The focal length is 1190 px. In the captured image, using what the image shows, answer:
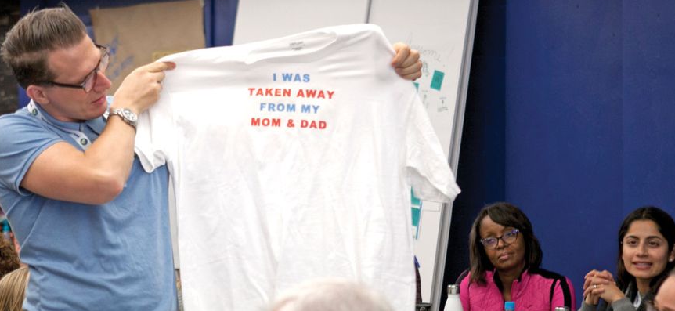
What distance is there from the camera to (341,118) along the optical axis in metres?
2.71

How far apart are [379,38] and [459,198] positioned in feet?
10.5

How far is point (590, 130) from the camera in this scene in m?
5.22

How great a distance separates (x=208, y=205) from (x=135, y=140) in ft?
0.84

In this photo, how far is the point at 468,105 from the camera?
5.74m

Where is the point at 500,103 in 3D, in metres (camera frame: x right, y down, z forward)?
(0.76, -0.24, 5.59)

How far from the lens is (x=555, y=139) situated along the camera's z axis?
5387mm

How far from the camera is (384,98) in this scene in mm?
2706

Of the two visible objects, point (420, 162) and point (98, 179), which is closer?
point (98, 179)

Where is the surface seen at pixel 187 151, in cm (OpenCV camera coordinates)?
(-33, -1, 259)

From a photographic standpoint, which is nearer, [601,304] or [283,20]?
[601,304]

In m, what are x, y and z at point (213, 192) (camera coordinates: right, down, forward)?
(-0.28, 0.08, 2.62)

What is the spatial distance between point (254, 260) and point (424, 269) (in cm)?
304

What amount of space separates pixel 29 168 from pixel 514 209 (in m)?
2.62

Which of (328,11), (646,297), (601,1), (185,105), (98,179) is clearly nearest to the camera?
(98,179)

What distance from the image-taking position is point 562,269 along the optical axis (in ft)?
17.7

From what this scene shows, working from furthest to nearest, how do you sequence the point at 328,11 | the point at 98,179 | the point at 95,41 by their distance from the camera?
the point at 95,41 > the point at 328,11 > the point at 98,179

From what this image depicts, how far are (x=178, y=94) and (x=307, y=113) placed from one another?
0.30 meters

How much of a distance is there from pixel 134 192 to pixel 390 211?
63cm

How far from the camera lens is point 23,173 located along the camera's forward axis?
7.25 ft

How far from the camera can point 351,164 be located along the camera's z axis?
2.70m

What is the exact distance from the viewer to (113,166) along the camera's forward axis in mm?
2174

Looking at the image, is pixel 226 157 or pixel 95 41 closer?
pixel 226 157
